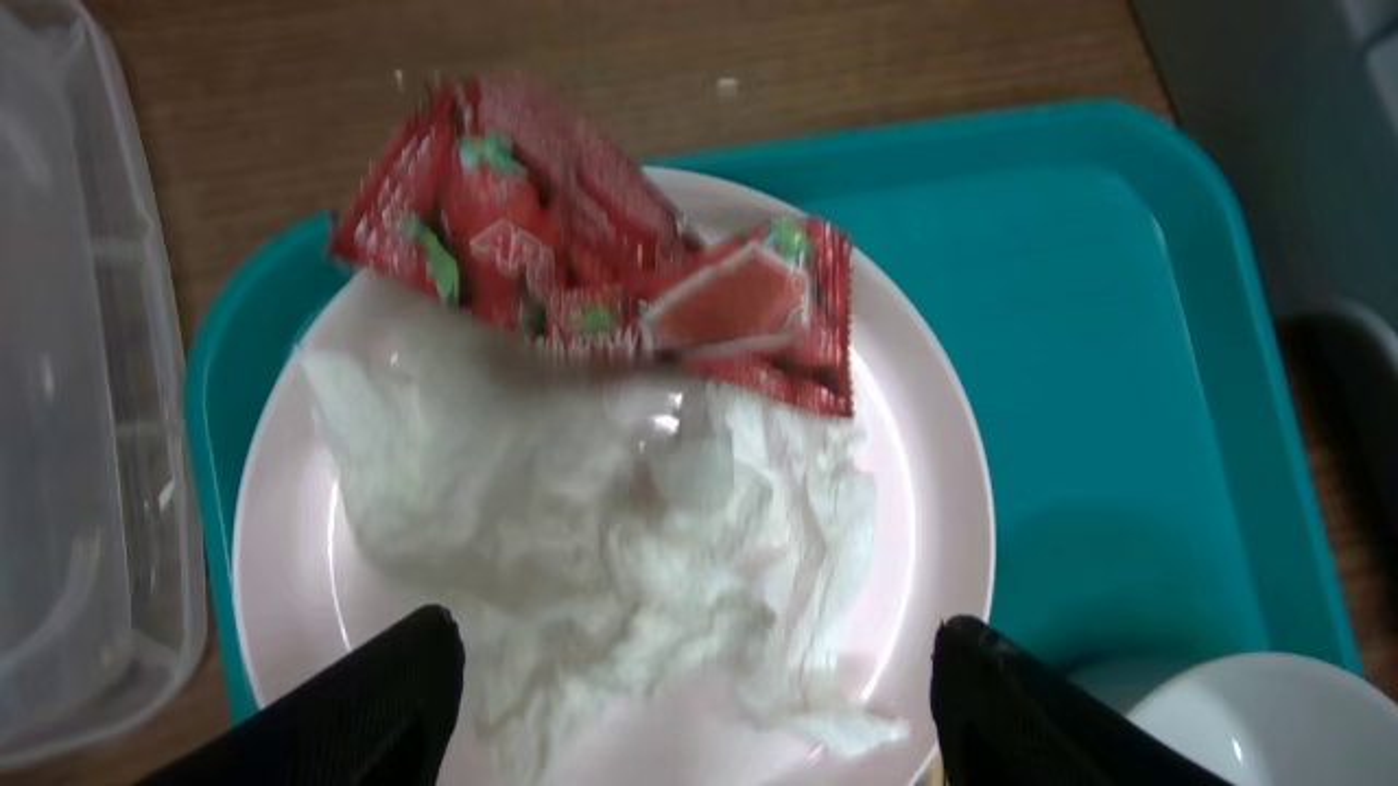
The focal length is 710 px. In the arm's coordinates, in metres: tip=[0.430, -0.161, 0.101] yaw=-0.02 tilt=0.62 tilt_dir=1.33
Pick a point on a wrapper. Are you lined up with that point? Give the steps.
Wrapper: at (507, 215)
Going straight down, the gripper lands at: (643, 578)
Error right in the image ≈ -0.030 m
Error up in the image ≈ 0.069 m
Image right, in the arm's axes = (cos(yaw), sin(yaw)) = (cos(-0.02), sin(-0.02)) = (1.000, -0.020)
Image up, in the arm's axes = (-sin(yaw), cos(yaw)) = (0.020, 1.000)
Move = error right · image right + error up · image up = -0.030 · (1.000, -0.020) + 0.069 · (0.020, 1.000) = (-0.029, 0.070) m
Goal = tip + move = (0.430, -0.161) + (-0.029, 0.070) = (0.401, -0.091) m
Distance to move = √((-0.029)² + 0.070²) = 0.076 m
Lined up (within 0.02 m)? 0.076 ≥ 0.02, so no
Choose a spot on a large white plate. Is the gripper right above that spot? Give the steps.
Large white plate: at (317, 601)
Going straight down, the gripper lands at: (643, 578)
Error right in the image ≈ -0.078 m
Error up in the image ≈ -0.006 m
Image right, in the arm's axes = (cos(yaw), sin(yaw)) = (cos(-0.02), sin(-0.02)) = (1.000, -0.020)
Image up, in the arm's axes = (-sin(yaw), cos(yaw)) = (0.020, 1.000)
Move = error right · image right + error up · image up = -0.078 · (1.000, -0.020) + (-0.006) · (0.020, 1.000) = (-0.078, -0.004) m
Goal = tip + move = (0.430, -0.161) + (-0.078, -0.004) = (0.352, -0.165) m
Distance to move = √((-0.078)² + (-0.004)²) = 0.078 m
Lined up (within 0.02 m)? 0.078 ≥ 0.02, so no
